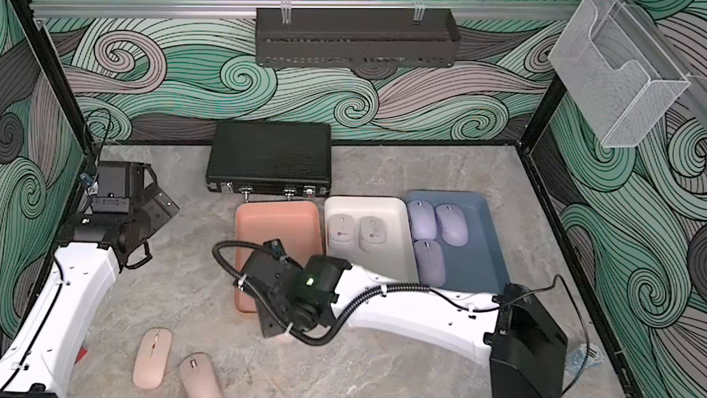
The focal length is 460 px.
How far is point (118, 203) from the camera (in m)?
0.620
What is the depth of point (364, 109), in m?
1.216
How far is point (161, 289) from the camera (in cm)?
97.2
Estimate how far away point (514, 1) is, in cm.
97.4
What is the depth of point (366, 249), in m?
1.006
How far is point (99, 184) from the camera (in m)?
0.622
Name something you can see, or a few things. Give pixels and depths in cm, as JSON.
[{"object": "flat pink mouse", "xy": [151, 365], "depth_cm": 85.1}, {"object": "pink mouse", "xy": [202, 386], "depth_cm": 81.9}, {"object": "black case", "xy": [299, 155], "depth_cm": 115.1}]
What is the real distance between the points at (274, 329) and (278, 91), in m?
0.636
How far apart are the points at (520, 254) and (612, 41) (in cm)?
47.9
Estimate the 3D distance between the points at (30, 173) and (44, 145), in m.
0.087
